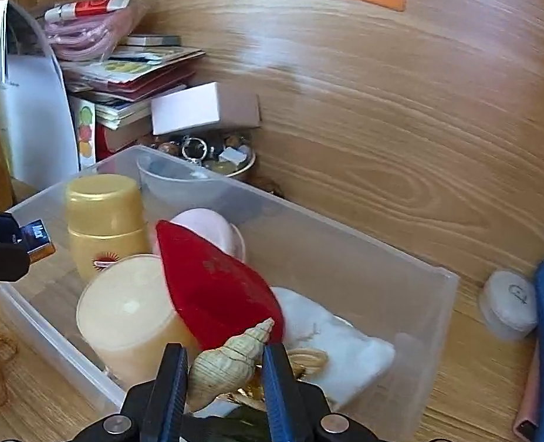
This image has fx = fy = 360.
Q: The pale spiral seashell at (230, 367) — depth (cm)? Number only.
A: 11.0
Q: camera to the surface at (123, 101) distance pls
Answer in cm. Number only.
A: 29.1
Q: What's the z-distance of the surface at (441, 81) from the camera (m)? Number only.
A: 0.256
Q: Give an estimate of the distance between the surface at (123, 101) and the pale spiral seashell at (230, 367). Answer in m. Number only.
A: 0.265
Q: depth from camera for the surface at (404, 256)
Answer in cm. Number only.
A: 20.4
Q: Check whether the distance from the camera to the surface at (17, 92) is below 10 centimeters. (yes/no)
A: no
